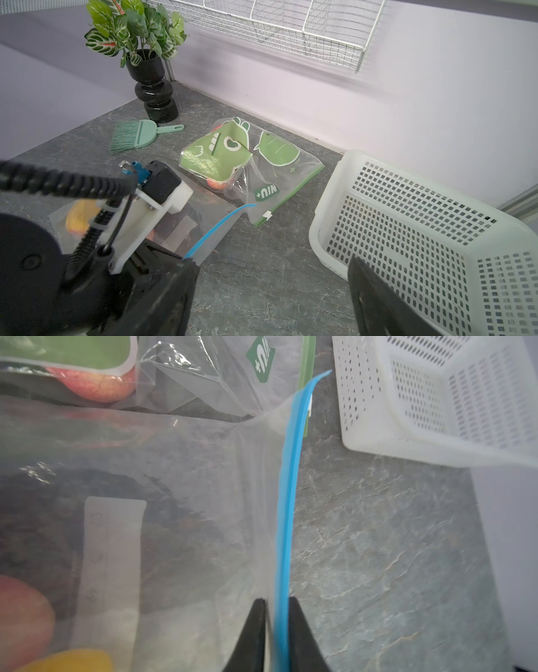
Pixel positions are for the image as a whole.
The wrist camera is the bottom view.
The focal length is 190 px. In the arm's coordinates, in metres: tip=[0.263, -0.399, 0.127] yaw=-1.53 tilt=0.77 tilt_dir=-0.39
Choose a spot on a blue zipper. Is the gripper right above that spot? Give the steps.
Blue zipper: at (286, 510)
Spot straight below the gripper: (232, 576)
Error right in the image ≈ -0.006 m, after correcting for the viewing angle (in raw pixels, the point is right of the landing spot)
Error up in the image ≈ 0.041 m
Image right, in the arm's axes = (cos(yaw), sin(yaw)) = (cos(-1.53), sin(-1.53)) = (0.041, -0.999)
Image up, in the arm's axes = (-sin(yaw), cos(yaw)) = (0.999, 0.041)
Move = error right · image right + error up · image up = -0.006 · (0.041, -0.999) + 0.041 · (0.999, 0.041) = (0.041, 0.008) m
Target = tip + move = (0.263, -0.399) + (0.041, 0.008) = (0.304, -0.391) m
Distance to move = √(0.041² + 0.008²) = 0.042 m
Lined up (within 0.02 m)? 0.042 ≥ 0.02, so no
